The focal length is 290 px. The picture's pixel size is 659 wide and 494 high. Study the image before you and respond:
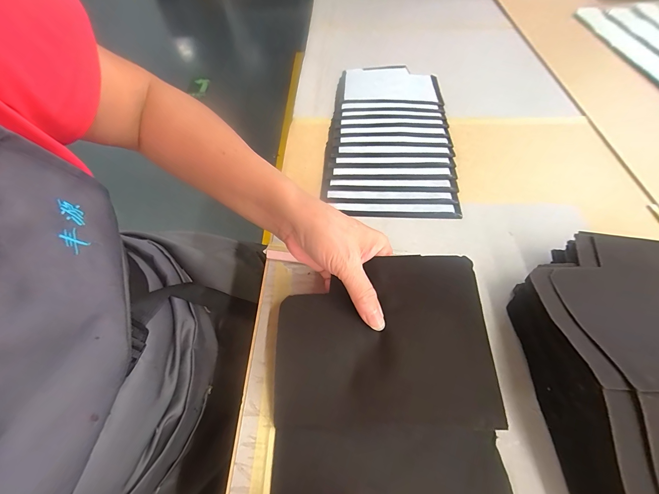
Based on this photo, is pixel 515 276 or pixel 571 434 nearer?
pixel 571 434

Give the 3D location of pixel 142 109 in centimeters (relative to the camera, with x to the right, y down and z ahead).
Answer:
(-18.4, -13.6, 28.6)

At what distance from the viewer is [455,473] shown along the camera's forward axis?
0.208 metres

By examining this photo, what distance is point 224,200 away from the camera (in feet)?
0.958

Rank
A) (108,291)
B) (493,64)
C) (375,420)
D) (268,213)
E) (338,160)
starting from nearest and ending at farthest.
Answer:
(108,291), (375,420), (268,213), (338,160), (493,64)

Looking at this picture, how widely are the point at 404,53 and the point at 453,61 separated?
0.137 metres

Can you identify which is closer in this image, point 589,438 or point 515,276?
point 589,438

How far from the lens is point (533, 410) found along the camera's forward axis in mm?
237

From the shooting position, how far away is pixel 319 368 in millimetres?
240

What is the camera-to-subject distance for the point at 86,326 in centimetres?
18.5

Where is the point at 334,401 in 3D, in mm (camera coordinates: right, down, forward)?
(4, 125, 234)

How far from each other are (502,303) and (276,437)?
0.241m

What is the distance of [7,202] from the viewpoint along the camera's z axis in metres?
0.158

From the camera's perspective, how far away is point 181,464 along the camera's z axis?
318 millimetres

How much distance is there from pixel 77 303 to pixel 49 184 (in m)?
0.081

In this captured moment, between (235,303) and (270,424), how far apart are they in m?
0.190

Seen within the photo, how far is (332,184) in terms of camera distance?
381mm

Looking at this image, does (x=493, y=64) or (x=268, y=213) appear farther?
(x=493, y=64)

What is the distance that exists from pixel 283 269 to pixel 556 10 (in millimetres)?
810

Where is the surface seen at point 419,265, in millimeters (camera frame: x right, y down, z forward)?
(76, 15, 243)

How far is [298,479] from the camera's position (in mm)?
216

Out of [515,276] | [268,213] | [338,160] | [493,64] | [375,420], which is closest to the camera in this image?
[375,420]

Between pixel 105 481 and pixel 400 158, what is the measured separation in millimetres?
448
